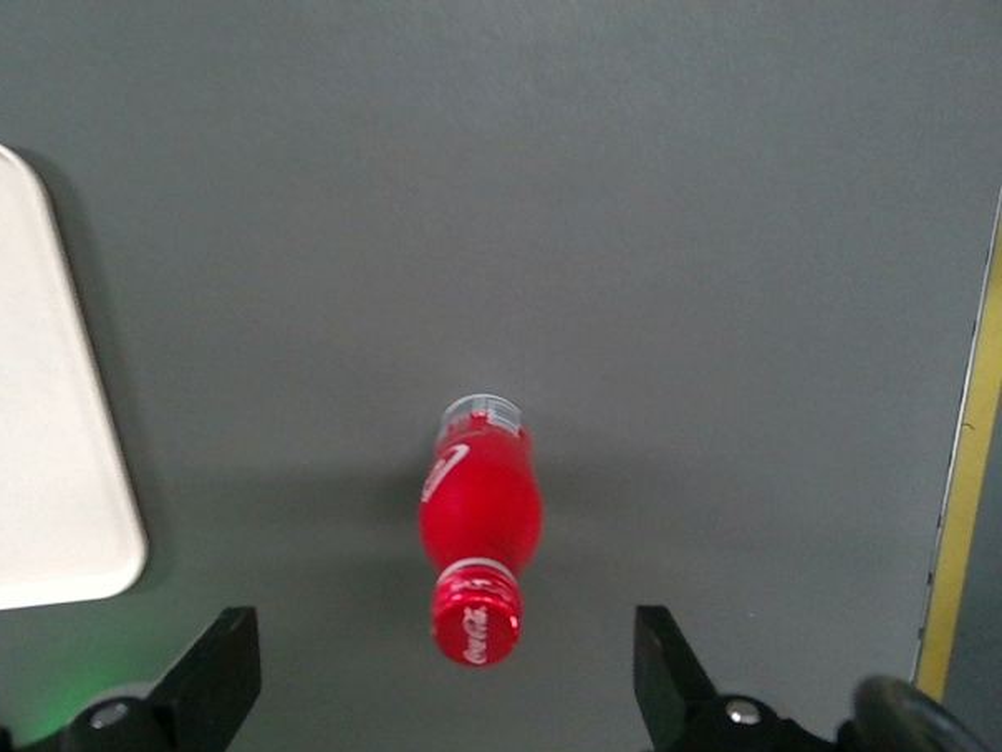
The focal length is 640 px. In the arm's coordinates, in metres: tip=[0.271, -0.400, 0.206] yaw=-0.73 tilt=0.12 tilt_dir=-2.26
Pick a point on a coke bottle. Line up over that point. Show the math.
Coke bottle: pixel (481, 504)
Where the gripper would land: (455, 459)
Gap right in the picture ≈ 0.010 m
Gap up in the picture ≈ -0.008 m
Picture right, in the arm's axes = (cos(yaw), sin(yaw)) = (cos(-0.73), sin(-0.73)) = (0.745, -0.667)
Picture up, in the arm's axes = (-sin(yaw), cos(yaw)) = (0.667, 0.745)
Move = gap right * picture right + gap up * picture up = 0.010 * (0.745, -0.667) + (-0.008) * (0.667, 0.745) = (0.002, -0.013) m
Target = tip + move = (0.271, -0.400) + (0.002, -0.013) = (0.273, -0.413) m
Distance to move = sqrt(0.002^2 + (-0.013)^2) = 0.013 m
Lined up before the move (within 0.02 m)? 0.013 < 0.02, so yes
